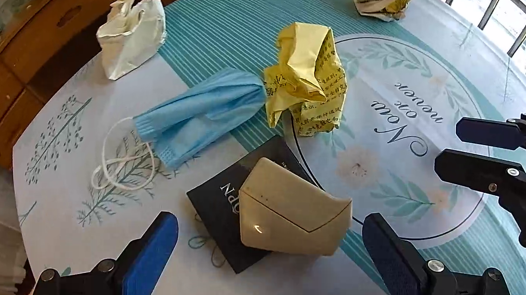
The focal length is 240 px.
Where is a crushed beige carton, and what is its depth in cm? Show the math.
Location: (290, 219)
Endpoints: (273, 251), (308, 181)
Size in the image = sqrt((308 - 273)^2 + (251 - 181)^2) = 78 px
Actual size: about 4.1 cm
Depth = focal length * actual size / size in the image = 240 * 4.1 / 78 = 12.6 cm
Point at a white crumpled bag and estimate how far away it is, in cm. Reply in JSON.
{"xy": [131, 37], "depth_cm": 16.7}
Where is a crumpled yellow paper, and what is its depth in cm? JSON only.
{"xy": [306, 80], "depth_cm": 13.5}
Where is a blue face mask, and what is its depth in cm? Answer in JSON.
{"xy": [201, 115], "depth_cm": 14.6}
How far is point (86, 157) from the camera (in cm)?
17.0
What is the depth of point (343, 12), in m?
0.229
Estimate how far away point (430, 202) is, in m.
0.141
